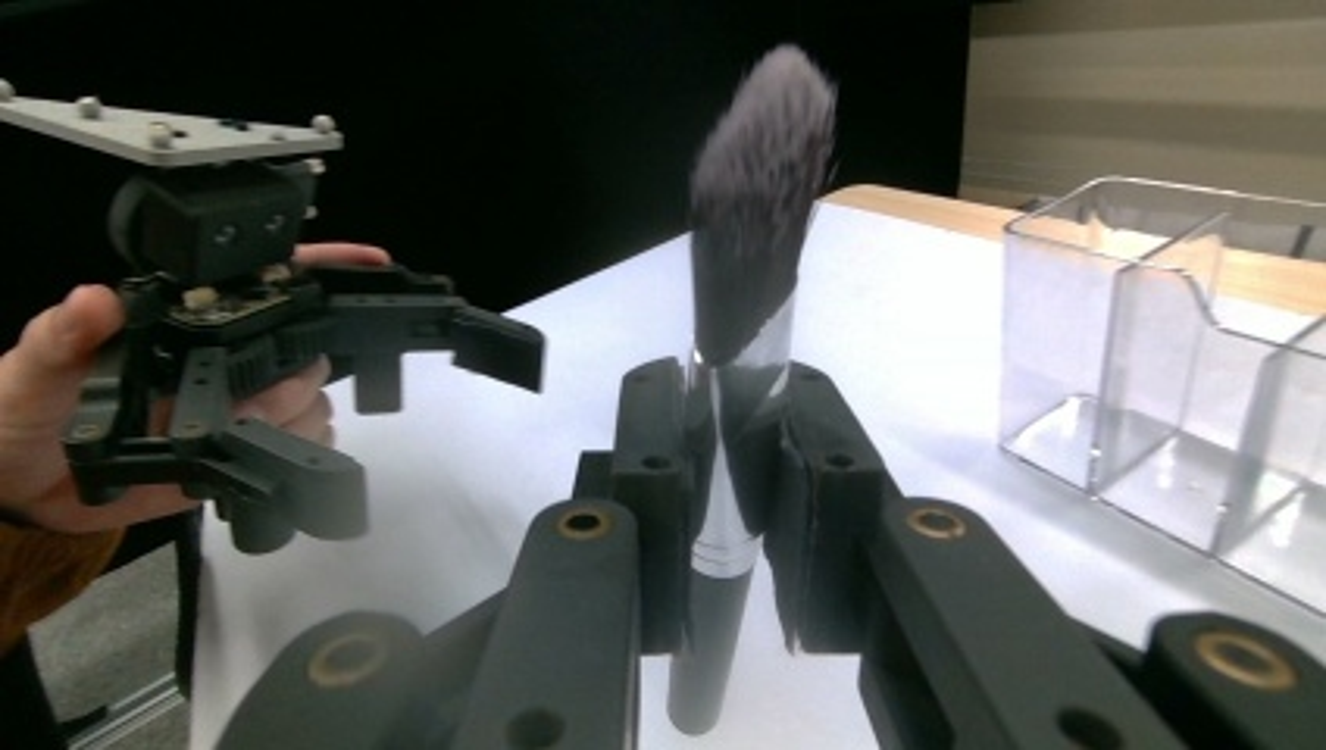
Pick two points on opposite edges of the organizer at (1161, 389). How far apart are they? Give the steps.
Real size ≈ 12.2 cm
Edge pixels: (1163, 185), (1163, 532)
Size in pixels = 532 - 185 = 347 px
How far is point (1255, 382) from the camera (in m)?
0.186
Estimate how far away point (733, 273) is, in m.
0.072
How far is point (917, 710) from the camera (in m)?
0.066
